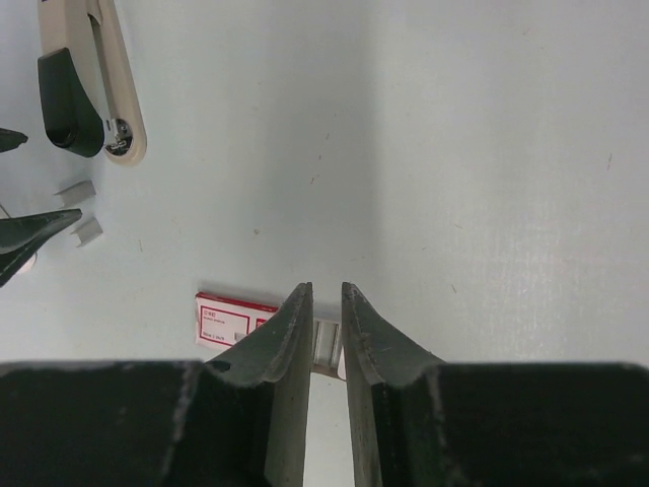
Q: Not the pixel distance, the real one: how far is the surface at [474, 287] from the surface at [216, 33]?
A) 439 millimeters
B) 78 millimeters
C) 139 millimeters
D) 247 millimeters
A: D) 247 millimeters
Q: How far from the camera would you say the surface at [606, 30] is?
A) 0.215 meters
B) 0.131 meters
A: A) 0.215 meters
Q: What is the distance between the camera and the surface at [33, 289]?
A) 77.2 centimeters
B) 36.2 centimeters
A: B) 36.2 centimeters
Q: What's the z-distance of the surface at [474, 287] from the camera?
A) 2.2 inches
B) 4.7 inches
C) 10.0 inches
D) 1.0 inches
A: C) 10.0 inches
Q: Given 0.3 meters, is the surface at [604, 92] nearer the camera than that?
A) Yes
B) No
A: A) Yes
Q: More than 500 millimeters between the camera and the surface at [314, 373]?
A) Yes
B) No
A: B) No
